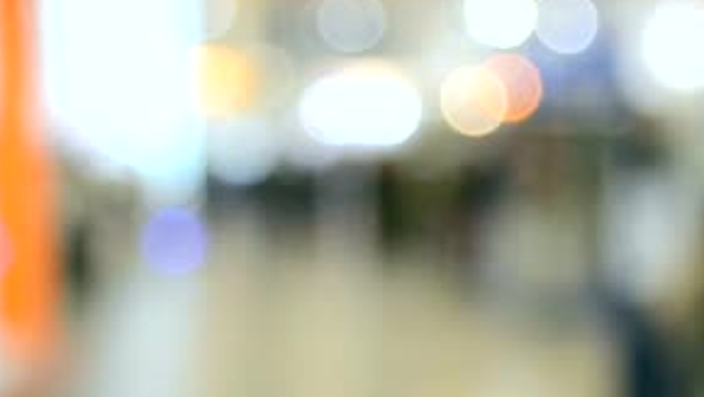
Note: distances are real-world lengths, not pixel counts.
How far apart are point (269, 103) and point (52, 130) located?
20648 mm

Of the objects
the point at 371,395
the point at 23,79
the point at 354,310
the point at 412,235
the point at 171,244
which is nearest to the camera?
the point at 371,395

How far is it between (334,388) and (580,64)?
6253mm

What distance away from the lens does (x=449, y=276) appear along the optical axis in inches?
710

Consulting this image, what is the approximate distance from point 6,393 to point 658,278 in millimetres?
3242

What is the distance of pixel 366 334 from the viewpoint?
1219cm

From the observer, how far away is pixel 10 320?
1102 cm

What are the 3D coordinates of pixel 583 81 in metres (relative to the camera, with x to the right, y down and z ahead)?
(1.81, -0.91, 14.40)

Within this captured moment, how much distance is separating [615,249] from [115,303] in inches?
252

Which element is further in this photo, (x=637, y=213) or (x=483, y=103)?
(x=483, y=103)

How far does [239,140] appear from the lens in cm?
3371

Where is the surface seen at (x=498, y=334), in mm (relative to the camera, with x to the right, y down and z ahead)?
(965, 900, 12203)

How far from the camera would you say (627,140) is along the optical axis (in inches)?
424

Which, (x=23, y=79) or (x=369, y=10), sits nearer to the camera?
(x=23, y=79)

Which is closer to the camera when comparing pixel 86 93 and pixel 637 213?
pixel 637 213

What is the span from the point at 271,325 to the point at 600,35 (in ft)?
11.4

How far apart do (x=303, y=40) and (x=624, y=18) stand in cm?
1955

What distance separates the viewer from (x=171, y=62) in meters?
19.4

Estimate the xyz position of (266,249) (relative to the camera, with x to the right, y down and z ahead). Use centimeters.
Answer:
(-117, 70, 2533)

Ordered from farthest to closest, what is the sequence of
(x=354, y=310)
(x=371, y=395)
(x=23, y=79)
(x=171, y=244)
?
(x=171, y=244) > (x=354, y=310) > (x=23, y=79) > (x=371, y=395)

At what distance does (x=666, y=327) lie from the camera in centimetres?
759

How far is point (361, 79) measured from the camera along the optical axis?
3137cm

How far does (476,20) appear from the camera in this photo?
21608mm
